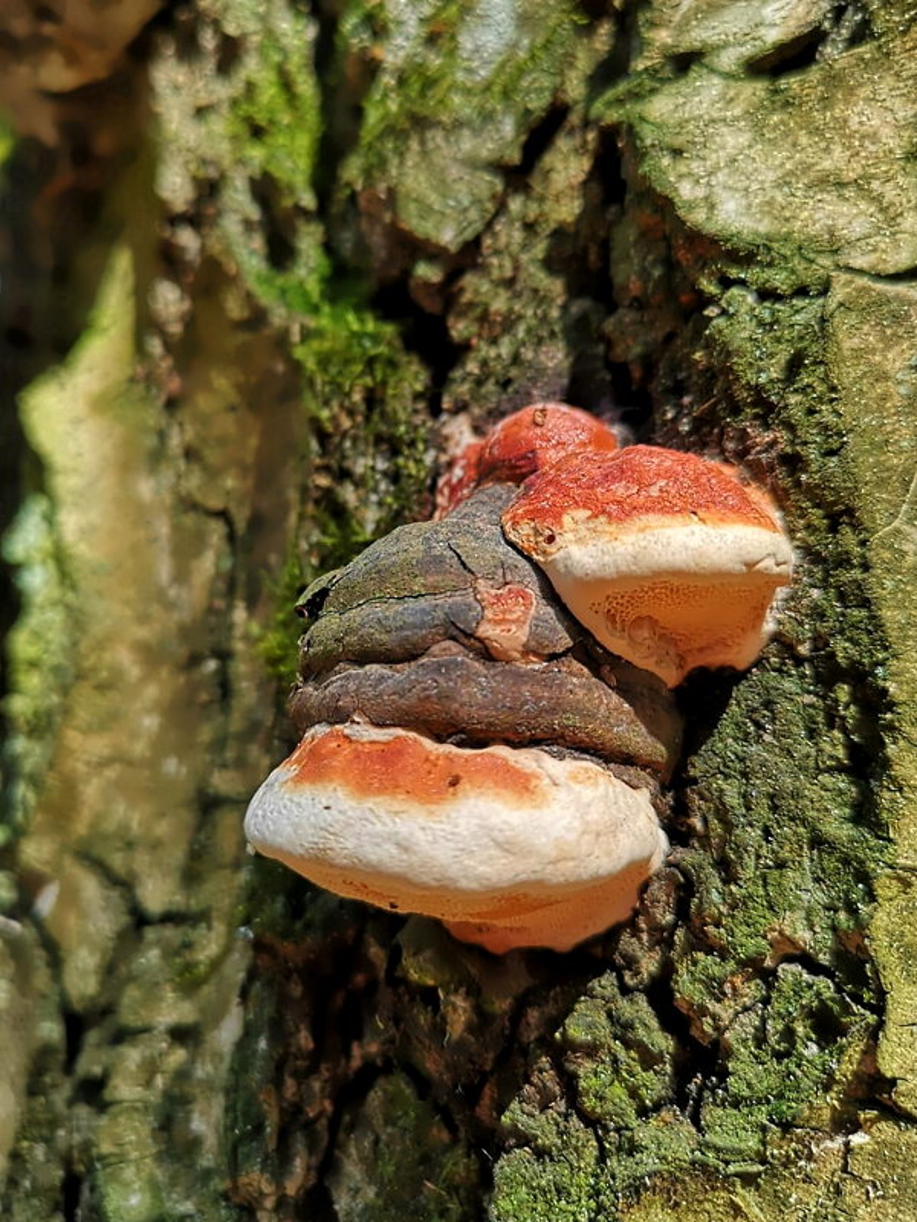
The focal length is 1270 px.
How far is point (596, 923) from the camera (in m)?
0.272
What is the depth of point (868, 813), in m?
0.246
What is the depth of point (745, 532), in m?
0.238
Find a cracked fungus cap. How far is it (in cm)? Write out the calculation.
Position in the image: (462, 834)
Endpoints: (254, 798), (654, 868)
Size in the image = sqrt((654 - 254)^2 + (868 - 798)^2) = 406 px
Actual size: about 7.5 cm
Depth = focal length * actual size / size in the image = 1270 * 7.5 / 406 = 23.5 cm
